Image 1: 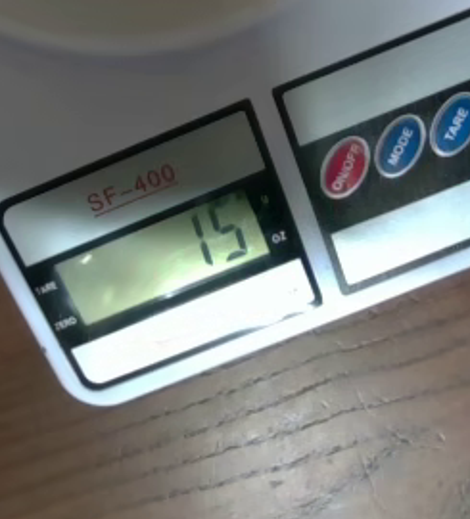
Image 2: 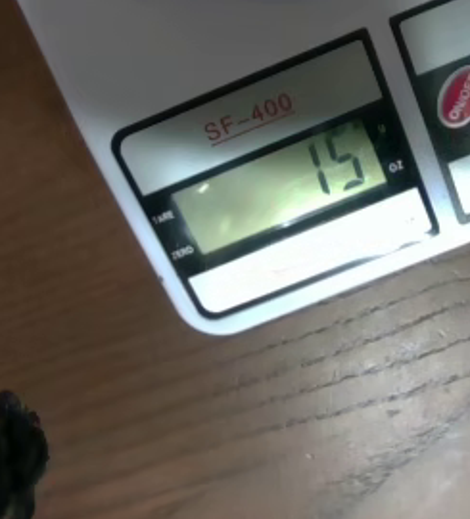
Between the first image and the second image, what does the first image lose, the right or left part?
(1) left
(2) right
(1) left
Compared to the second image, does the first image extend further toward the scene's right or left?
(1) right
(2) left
(1) right
